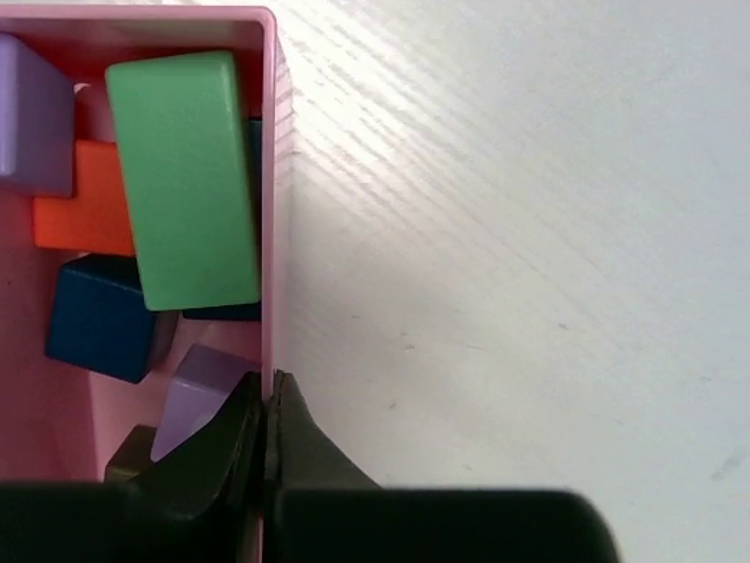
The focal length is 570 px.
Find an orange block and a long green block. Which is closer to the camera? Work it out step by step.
Orange block: pixel (89, 222), depth ≈ 15.6 cm
Long green block: pixel (176, 113), depth ≈ 12.8 cm
Compare the depths: 12.8 < 15.6
Closer: long green block
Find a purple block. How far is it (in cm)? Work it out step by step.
Location: (13, 102)
Endpoints: (12, 36), (12, 186)
Size in the image = 186 - 36 = 150 px
Actual size ≈ 3.1 cm
Distance = focal length × actual size / size in the image = 570 × 3.1 / 150 = 11.8 cm
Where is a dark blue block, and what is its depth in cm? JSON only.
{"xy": [107, 333], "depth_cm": 16.1}
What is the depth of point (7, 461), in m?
0.151
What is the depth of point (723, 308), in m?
0.210
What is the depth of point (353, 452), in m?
0.218
